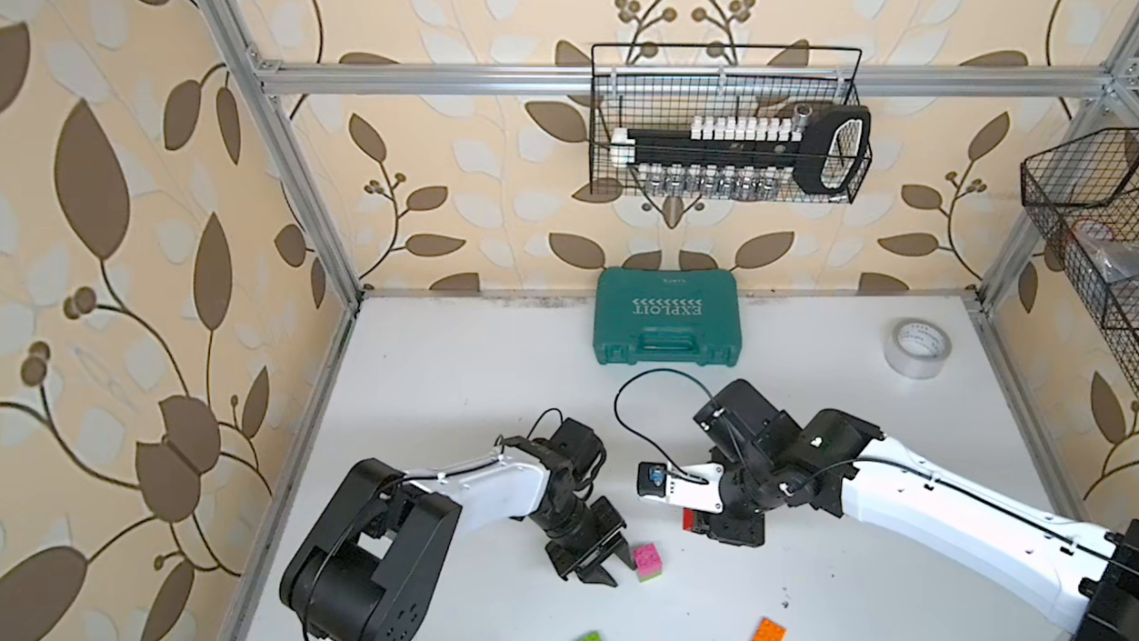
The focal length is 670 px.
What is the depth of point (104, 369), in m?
0.698
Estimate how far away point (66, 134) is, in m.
0.648
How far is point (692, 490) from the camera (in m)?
0.700
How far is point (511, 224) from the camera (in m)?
1.142
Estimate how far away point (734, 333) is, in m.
1.128
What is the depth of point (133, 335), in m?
0.760
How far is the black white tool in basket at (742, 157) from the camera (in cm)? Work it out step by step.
Physical size ≈ 11.2 cm
Endpoints: (741, 115), (744, 199)
Size in the image = sqrt((744 - 741)^2 + (199 - 115)^2) = 84 px
Distance = focal length * physical size / size in the image = 670 * 11.2 / 84 = 89.3 cm
